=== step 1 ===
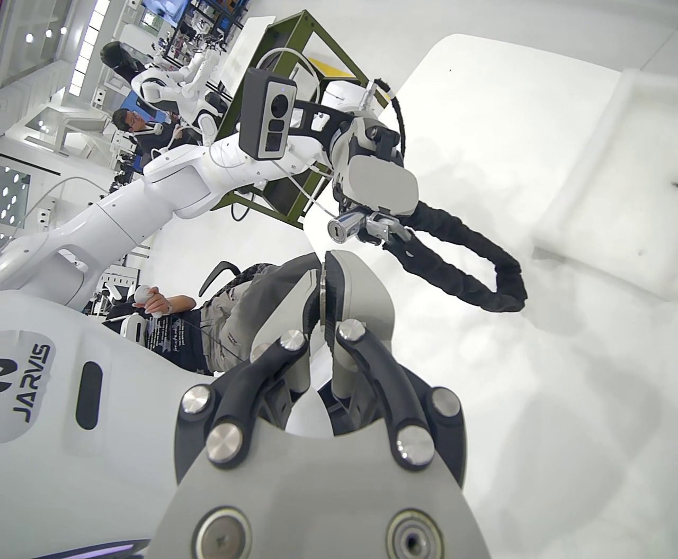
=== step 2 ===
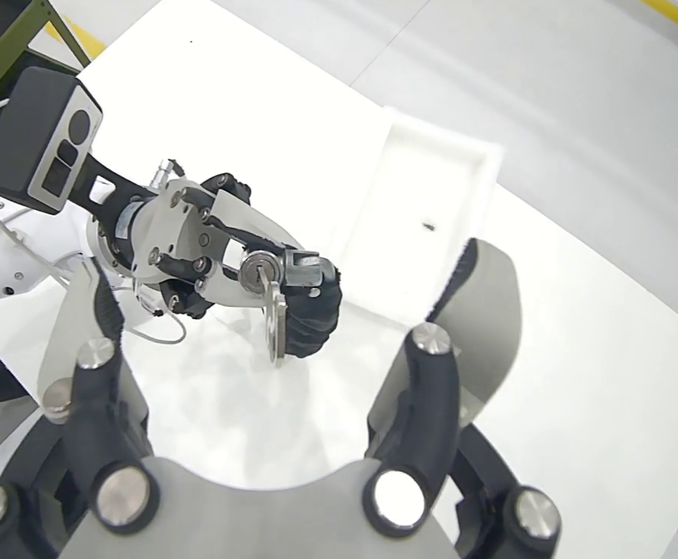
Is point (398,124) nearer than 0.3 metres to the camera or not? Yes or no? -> No.
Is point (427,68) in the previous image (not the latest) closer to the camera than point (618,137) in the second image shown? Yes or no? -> Yes.
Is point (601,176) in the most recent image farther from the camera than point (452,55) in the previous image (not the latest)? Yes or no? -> Yes.
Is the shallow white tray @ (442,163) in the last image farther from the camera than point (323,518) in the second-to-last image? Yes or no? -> Yes.
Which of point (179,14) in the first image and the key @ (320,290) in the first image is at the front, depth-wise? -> The key @ (320,290) in the first image.
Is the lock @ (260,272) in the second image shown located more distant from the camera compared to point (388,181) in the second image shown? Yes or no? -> No.
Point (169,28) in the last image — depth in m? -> 0.52 metres.
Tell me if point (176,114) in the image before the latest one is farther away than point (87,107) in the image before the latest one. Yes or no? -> No.
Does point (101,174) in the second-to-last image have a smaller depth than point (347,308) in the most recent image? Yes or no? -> No.
